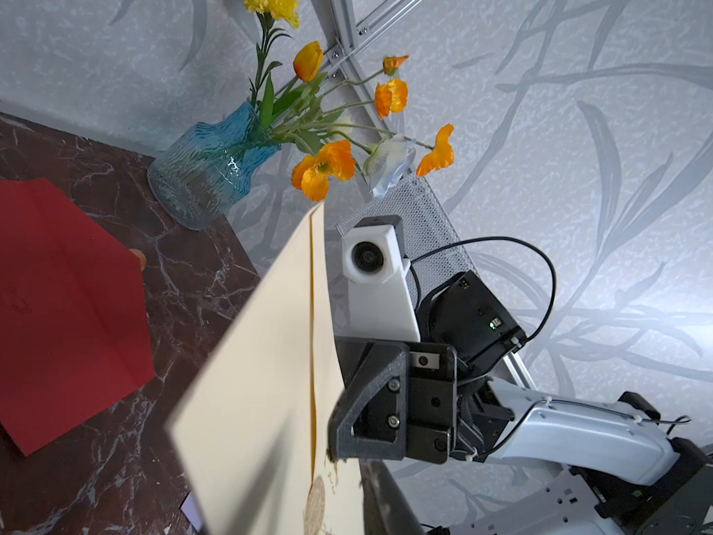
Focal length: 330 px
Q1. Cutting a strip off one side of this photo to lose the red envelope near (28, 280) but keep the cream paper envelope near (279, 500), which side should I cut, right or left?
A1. left

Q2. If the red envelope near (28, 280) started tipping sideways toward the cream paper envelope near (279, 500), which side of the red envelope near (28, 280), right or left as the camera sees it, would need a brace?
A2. right

